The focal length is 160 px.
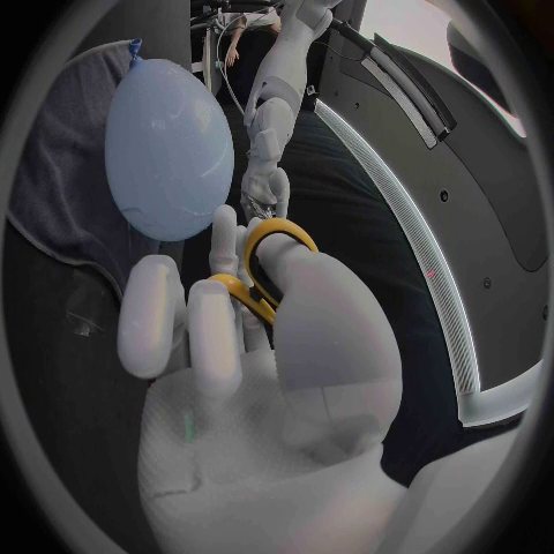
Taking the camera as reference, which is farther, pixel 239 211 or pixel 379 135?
pixel 379 135

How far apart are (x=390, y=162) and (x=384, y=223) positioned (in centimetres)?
58.3

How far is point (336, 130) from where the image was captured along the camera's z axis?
1.81m

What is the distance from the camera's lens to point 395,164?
1.12 meters

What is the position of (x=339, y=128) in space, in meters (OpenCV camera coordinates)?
(0.959, -1.705, 1.736)

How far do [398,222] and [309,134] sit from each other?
4.518 feet

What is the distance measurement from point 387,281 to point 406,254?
46.3 centimetres

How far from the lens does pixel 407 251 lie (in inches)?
44.01

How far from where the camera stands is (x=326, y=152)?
150.7cm

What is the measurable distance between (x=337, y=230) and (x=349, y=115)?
5.475 feet

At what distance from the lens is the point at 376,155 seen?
131.1 centimetres

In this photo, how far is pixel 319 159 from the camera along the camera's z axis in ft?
4.58

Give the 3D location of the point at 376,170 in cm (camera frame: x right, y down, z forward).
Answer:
(116.4, -95.9, 136.8)

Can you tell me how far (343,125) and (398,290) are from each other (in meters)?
1.92

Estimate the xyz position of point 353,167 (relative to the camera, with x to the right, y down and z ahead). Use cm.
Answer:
(92.8, -100.5, 149.1)

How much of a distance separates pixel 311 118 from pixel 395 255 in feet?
7.31

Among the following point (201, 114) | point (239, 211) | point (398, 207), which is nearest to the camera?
point (201, 114)

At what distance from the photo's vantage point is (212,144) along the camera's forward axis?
138mm

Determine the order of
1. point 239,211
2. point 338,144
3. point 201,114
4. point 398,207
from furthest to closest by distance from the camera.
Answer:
point 338,144
point 398,207
point 239,211
point 201,114

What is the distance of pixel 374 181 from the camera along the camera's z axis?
4.701 ft

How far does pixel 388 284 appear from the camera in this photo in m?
0.93

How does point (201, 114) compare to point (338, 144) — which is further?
point (338, 144)

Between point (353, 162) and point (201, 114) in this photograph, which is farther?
point (353, 162)
